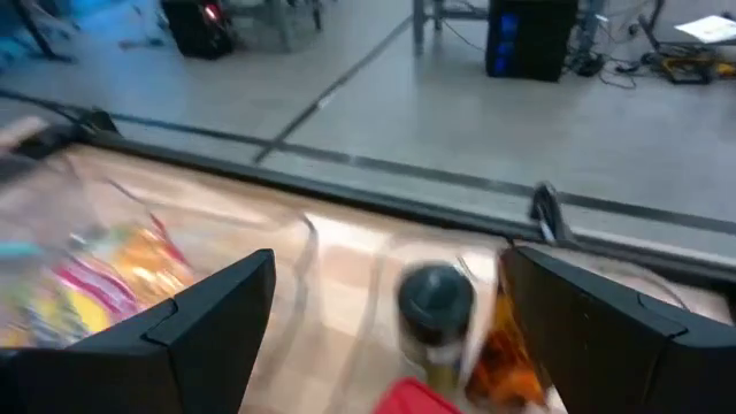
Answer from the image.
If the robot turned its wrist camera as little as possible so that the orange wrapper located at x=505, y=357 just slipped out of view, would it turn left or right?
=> Left
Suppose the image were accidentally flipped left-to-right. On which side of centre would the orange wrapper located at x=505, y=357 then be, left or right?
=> Left
